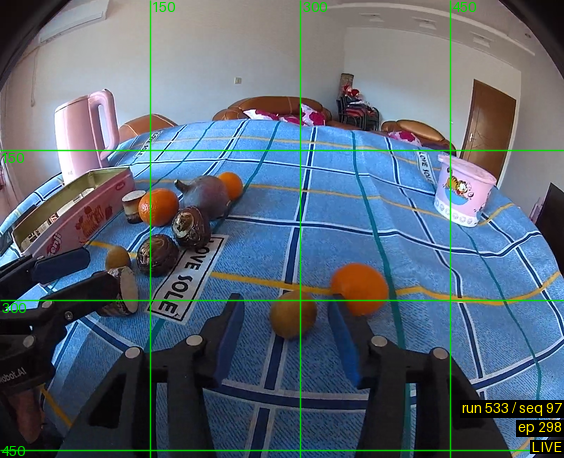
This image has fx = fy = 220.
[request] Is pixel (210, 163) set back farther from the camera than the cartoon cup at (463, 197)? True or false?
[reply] True.
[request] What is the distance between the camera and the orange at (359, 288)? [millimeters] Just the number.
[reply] 122
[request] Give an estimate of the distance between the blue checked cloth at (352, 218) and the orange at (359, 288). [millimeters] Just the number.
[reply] 116
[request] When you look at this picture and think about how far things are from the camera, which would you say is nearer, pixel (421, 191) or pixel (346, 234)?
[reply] pixel (346, 234)
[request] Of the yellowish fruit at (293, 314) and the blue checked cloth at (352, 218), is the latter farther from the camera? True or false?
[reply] True.
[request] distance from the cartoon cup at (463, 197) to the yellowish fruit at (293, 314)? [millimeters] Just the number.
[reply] 282
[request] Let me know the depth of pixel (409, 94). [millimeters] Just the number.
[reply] 2699
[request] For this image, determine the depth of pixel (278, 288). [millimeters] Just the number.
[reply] 149
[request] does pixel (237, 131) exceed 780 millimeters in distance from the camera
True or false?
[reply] False.
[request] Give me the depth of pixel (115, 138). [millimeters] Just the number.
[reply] 327
